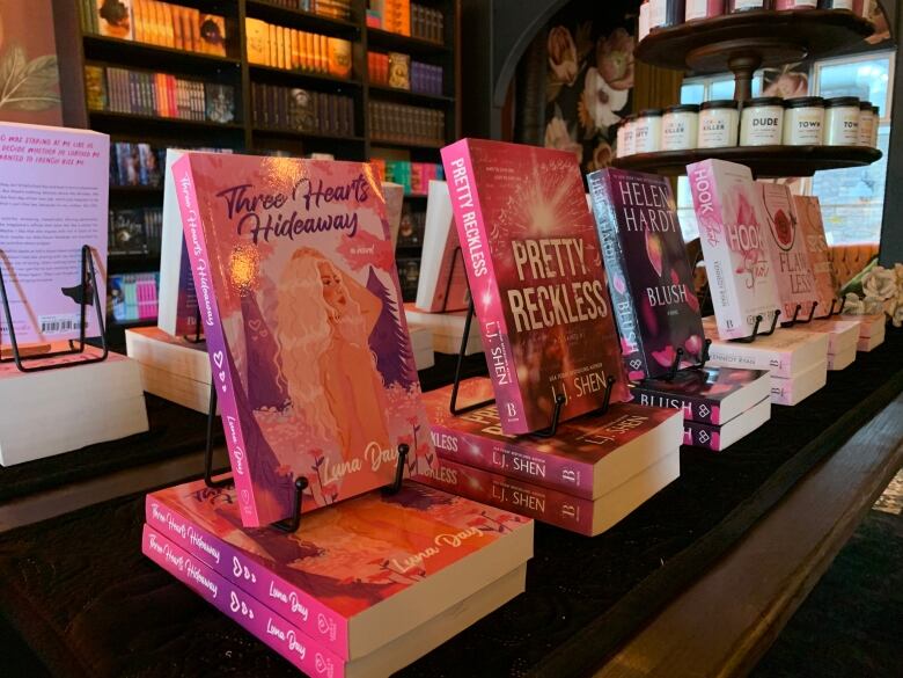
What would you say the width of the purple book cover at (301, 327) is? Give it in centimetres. 12 centimetres.
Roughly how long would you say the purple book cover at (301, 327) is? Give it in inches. 8 inches.
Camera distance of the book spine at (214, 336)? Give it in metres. 0.53 metres.
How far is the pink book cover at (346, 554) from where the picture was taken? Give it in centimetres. 52 centimetres.
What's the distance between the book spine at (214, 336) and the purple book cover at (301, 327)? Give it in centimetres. 6 centimetres.
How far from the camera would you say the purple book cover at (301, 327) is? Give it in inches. 22 inches.
